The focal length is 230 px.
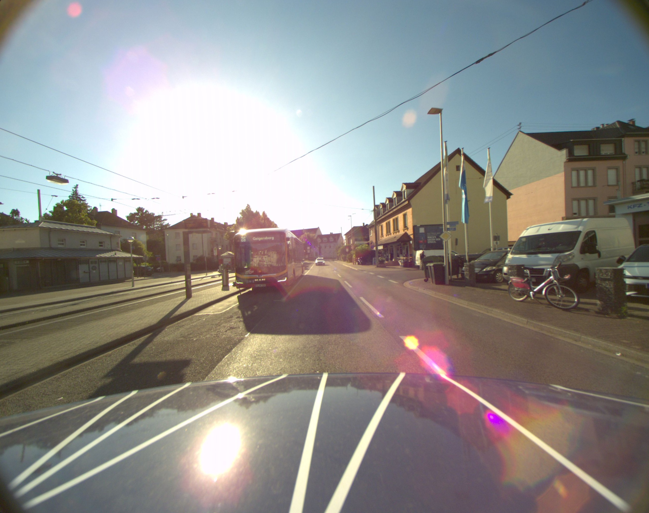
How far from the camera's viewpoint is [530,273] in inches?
251

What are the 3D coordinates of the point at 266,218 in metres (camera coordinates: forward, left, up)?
(64.16, 16.85, 11.52)

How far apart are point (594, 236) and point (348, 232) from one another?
6893 cm

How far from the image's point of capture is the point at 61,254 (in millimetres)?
20674

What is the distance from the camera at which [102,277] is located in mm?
24033

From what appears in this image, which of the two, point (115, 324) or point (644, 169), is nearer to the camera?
point (115, 324)

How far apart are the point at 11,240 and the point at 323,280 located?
2847 centimetres

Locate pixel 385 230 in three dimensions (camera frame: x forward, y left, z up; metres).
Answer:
(36.35, -9.47, 4.57)

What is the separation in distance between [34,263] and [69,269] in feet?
6.93

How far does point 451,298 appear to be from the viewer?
8252 mm

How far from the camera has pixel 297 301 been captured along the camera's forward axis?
9048mm

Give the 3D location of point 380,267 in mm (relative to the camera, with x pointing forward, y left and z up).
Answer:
(27750, -6694, -1062)

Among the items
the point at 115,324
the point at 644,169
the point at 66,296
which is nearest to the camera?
the point at 115,324

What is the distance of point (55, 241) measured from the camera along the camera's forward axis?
21527 mm

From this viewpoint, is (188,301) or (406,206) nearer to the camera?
(188,301)

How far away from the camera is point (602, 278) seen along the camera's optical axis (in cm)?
508

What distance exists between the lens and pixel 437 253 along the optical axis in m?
22.1

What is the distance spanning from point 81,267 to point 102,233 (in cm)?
579

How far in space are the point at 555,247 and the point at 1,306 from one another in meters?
25.5

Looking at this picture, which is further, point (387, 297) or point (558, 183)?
point (558, 183)

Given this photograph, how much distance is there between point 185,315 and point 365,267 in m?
25.8

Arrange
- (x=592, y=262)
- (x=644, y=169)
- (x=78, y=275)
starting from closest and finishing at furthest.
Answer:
(x=592, y=262) < (x=78, y=275) < (x=644, y=169)

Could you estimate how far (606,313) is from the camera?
503 centimetres
